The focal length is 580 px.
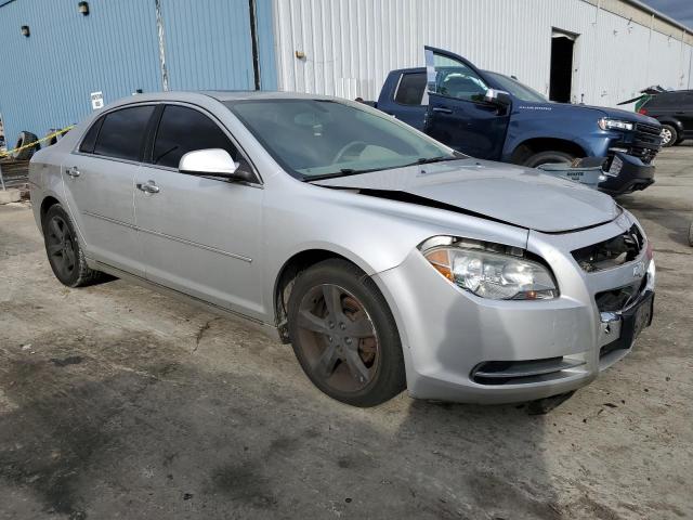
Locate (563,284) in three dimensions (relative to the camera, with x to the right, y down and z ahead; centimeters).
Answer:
(86, 10, 228)

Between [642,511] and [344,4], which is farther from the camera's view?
[344,4]

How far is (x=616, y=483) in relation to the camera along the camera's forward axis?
7.26ft

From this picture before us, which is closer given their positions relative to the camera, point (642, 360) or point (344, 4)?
point (642, 360)

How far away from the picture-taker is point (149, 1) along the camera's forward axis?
11844 mm

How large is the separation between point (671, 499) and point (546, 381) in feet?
1.93

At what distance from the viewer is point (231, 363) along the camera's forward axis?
3.36 metres

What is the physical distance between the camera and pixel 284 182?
2.88 metres

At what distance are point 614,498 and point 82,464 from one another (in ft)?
6.96

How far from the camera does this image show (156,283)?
12.2ft

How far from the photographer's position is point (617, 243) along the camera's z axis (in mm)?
2631

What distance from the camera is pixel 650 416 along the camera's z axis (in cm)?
266

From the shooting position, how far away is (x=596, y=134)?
6.21 meters

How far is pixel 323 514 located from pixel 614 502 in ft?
3.51

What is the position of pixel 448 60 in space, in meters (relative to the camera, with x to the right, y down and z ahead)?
(1.23, -2.40, 6.91)

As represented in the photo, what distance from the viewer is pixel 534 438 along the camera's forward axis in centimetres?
252

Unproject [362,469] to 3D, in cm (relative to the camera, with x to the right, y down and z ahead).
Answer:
(6, 85, 235)

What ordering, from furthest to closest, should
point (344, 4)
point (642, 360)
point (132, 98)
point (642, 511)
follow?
point (344, 4), point (132, 98), point (642, 360), point (642, 511)

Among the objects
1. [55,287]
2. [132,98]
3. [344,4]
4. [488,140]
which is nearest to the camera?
[132,98]

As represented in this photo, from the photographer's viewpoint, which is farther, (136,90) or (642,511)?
(136,90)

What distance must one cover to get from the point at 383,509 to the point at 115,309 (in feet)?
9.67

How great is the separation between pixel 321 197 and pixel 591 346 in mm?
1346

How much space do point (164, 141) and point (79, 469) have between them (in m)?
2.03
